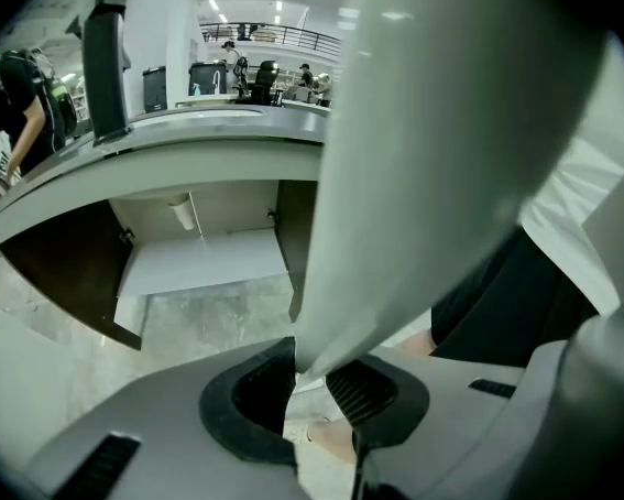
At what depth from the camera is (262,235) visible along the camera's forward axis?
2.630 ft

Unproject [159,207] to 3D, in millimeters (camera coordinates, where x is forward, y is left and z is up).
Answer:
(555, 655, 191)

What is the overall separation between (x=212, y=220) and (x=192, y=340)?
0.555 metres

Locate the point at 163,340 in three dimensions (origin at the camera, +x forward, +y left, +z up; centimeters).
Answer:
(53.2, 66.5, -40.1)

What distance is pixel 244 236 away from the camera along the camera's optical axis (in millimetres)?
771

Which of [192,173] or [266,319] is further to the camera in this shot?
[266,319]

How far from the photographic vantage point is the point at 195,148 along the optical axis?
14.6 cm

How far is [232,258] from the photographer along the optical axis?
0.669 m

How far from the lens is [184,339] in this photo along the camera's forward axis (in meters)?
0.570

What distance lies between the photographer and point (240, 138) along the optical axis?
0.157 metres

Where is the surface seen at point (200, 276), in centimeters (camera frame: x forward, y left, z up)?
(57.4, 43.5, -10.3)

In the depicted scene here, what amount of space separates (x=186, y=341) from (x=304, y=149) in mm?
845

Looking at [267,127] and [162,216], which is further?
[162,216]

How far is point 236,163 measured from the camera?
0.592 feet

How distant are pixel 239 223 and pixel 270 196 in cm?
19.7

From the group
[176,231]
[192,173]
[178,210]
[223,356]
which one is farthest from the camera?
[176,231]

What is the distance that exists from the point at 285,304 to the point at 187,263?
0.494 metres

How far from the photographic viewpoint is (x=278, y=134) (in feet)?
0.540

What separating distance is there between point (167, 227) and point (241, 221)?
35.8 cm

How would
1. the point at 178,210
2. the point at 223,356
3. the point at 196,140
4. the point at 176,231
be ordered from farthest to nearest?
1. the point at 176,231
2. the point at 178,210
3. the point at 196,140
4. the point at 223,356

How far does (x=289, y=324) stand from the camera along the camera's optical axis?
2.465 feet

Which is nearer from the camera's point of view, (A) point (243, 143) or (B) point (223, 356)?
(B) point (223, 356)

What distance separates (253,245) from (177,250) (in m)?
0.351
